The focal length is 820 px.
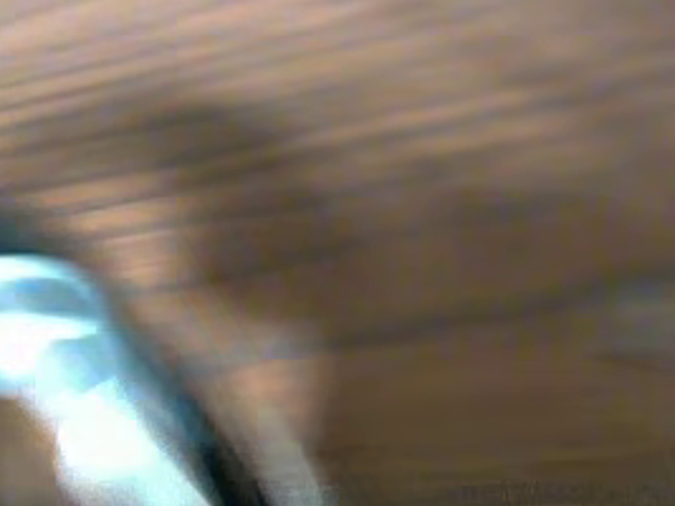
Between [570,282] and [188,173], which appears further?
[188,173]

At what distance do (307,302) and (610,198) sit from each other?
0.06 metres

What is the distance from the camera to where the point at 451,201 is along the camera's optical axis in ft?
0.48

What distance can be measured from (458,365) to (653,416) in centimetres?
3.2

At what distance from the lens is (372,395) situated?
0.14 meters

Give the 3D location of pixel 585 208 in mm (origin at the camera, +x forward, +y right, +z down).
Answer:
(141, 42, -7)

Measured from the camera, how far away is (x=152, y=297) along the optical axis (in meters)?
0.16

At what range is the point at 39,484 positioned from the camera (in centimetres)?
15.3

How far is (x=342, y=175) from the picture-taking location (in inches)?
6.04

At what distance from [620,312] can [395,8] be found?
71mm

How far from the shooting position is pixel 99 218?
16.4 cm

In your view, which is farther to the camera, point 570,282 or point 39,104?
point 39,104

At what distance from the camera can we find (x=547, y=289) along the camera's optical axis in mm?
139

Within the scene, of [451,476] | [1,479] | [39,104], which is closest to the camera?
[451,476]

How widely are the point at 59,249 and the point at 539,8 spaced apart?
0.10 metres

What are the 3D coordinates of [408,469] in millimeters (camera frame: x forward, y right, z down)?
(136, 12, 37)

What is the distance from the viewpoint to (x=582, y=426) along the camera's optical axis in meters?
0.13

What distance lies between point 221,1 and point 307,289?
63mm

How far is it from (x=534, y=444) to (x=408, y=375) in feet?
0.08

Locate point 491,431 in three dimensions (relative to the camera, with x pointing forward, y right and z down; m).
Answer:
(0.135, 0.026, 0.030)

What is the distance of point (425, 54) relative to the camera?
0.510ft

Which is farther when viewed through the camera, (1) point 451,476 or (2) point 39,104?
(2) point 39,104

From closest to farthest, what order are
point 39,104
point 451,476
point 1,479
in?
point 451,476 → point 1,479 → point 39,104
